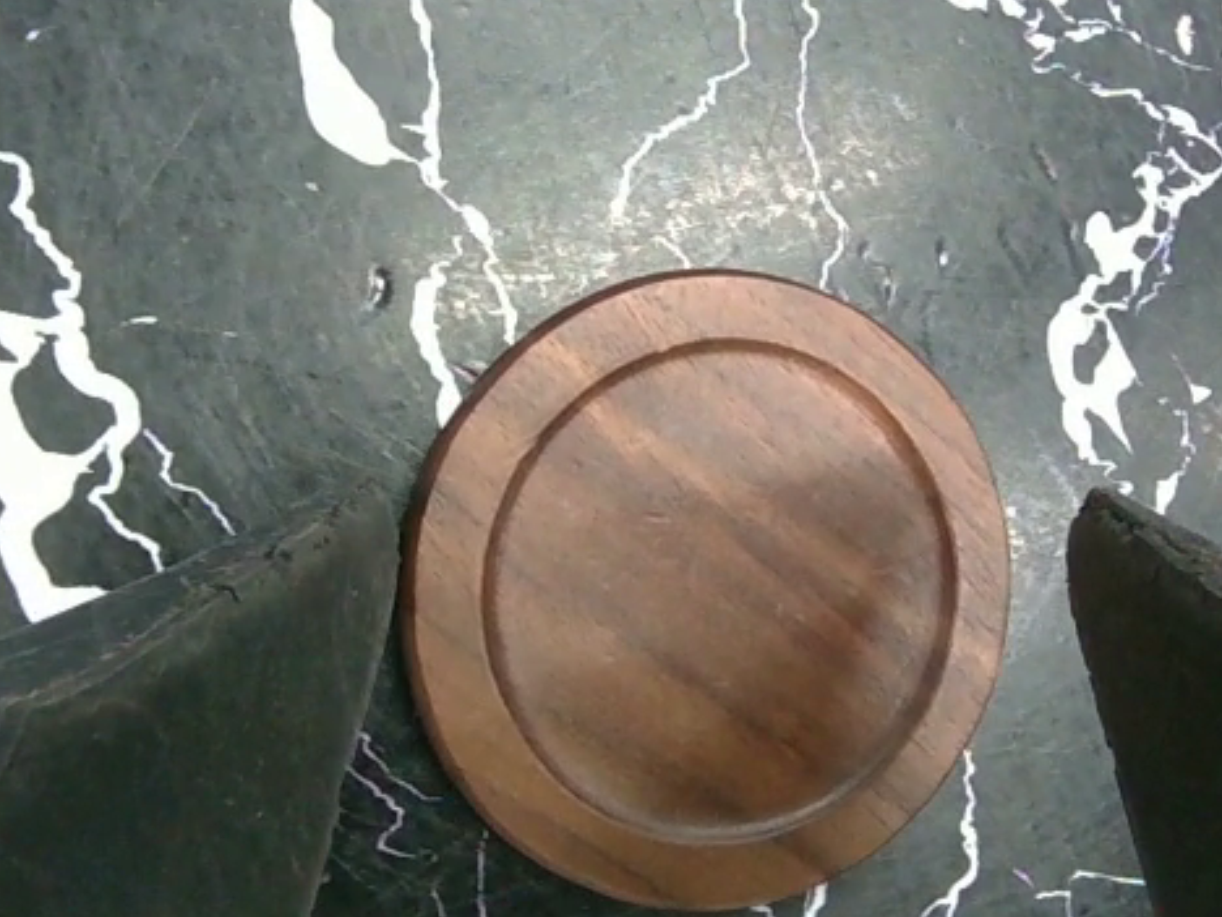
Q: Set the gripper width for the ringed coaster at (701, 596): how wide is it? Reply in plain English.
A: The real-world width of the ringed coaster at (701, 596) is close to 0.088 m.
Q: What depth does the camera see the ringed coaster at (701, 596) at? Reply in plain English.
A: The ringed coaster at (701, 596) appears at a camera distance of 0.158 m.
